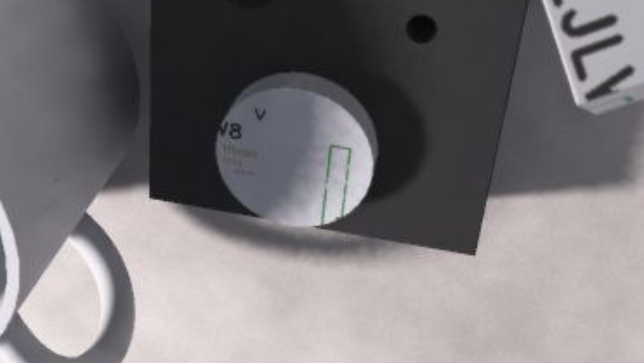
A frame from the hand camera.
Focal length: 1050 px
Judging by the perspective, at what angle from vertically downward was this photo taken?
33°.
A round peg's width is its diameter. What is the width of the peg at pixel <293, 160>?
41 millimetres.
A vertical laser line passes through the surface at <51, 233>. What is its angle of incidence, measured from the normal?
90°.
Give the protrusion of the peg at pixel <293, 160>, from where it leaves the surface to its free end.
9 millimetres.
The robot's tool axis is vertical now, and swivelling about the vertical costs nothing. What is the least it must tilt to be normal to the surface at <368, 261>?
0°.
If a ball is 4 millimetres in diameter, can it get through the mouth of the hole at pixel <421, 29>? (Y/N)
Y.
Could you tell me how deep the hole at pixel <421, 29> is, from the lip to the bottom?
15 millimetres.
